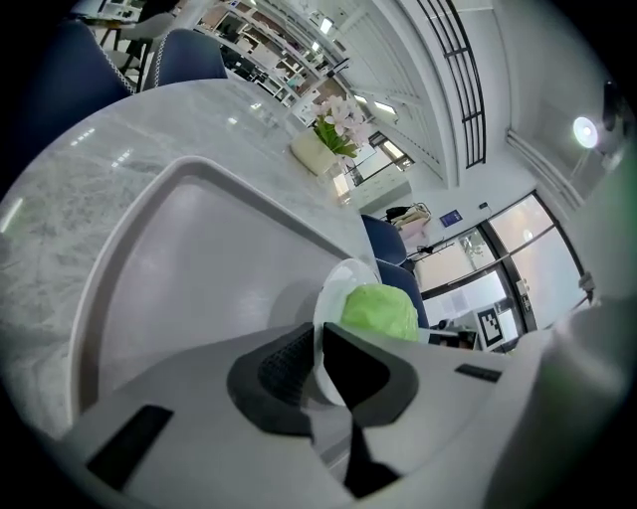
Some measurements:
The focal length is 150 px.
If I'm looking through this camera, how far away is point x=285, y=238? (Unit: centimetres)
That's 18.1 centimetres.
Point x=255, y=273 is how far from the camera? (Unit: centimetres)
I'd say 13.2 centimetres.
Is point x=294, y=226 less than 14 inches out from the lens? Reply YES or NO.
YES
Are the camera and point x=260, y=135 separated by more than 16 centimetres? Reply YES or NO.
YES
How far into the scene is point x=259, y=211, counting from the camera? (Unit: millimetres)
Point x=259, y=211 sits about 163 millimetres away.
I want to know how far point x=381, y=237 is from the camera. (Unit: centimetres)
The camera is 81.3 centimetres from point x=381, y=237.
